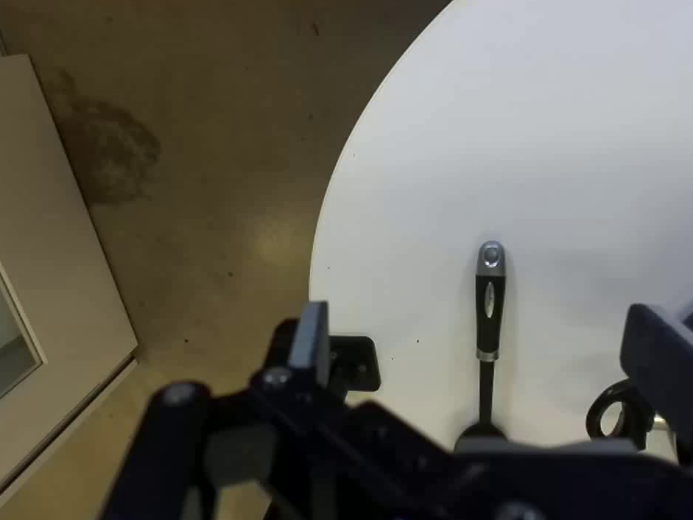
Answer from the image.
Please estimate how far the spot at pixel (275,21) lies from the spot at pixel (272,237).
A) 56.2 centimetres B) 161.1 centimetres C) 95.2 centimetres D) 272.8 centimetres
A
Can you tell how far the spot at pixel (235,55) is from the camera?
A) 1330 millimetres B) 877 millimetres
A
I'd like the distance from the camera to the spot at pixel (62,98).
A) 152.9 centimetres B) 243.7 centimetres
A
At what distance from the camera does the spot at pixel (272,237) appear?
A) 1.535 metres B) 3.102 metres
A
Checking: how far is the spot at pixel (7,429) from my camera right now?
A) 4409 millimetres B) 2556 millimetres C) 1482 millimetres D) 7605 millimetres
C
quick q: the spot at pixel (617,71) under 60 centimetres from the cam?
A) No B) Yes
B
